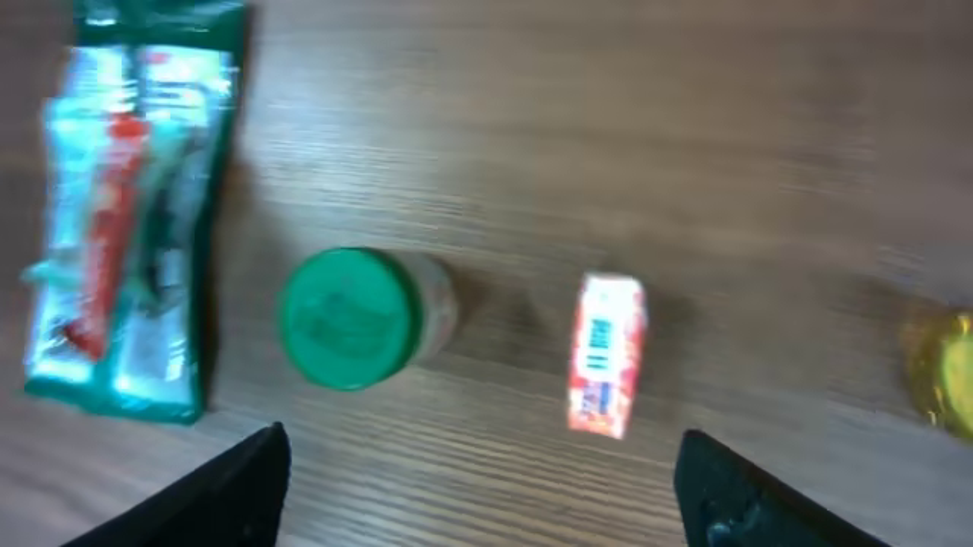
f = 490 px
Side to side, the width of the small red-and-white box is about 3.2 cm.
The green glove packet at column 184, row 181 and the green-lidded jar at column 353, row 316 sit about 18.7 cm from each other.
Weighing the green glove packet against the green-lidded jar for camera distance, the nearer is the green-lidded jar.
